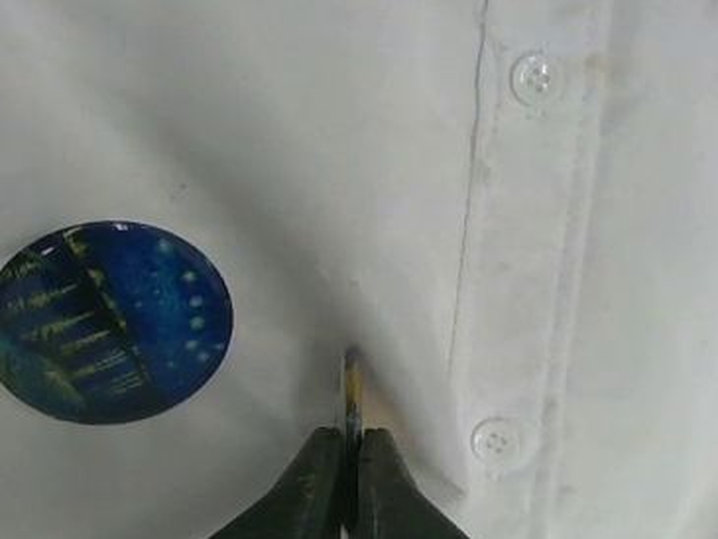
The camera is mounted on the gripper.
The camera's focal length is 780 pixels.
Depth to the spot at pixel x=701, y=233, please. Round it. approx. 19 cm
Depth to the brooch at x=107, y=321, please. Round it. approx. 15 cm
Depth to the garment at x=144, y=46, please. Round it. approx. 15 cm
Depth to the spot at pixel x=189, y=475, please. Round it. approx. 16 cm
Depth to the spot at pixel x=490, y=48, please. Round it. approx. 16 cm
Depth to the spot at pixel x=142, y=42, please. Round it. approx. 15 cm
